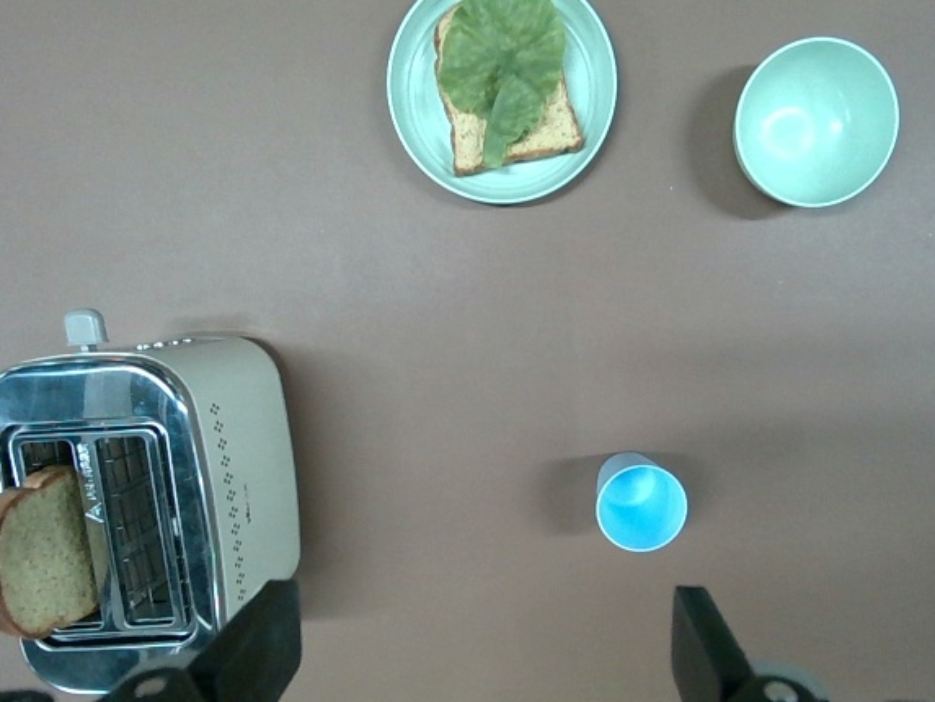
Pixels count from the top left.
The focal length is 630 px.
Between the blue cup at (640,503) and the image centre, which has the smaller pixel x-coordinate, the object or the centre?
=> The centre
Which way should the pale green bowl at (818,111) slide to reach the farther side edge of the photo, left or right?
=> Left
If the pale green bowl at (818,111) were pushed to the left in the image, would it end up nearer the photo's centre?
=> Yes
